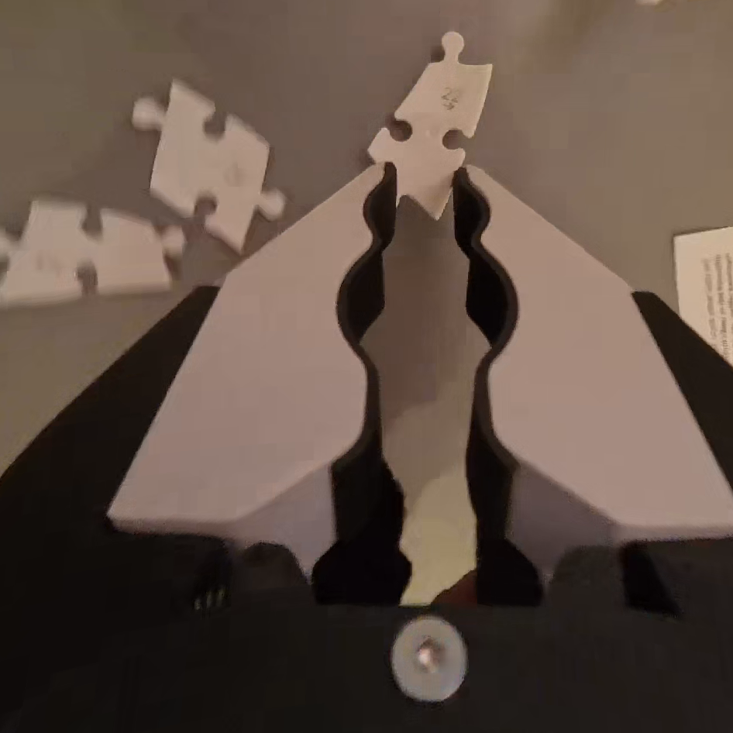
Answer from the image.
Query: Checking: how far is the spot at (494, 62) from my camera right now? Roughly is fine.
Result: 15 cm
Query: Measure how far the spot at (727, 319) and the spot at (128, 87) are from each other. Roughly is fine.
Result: 17 cm
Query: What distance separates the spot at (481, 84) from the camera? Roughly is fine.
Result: 15 cm
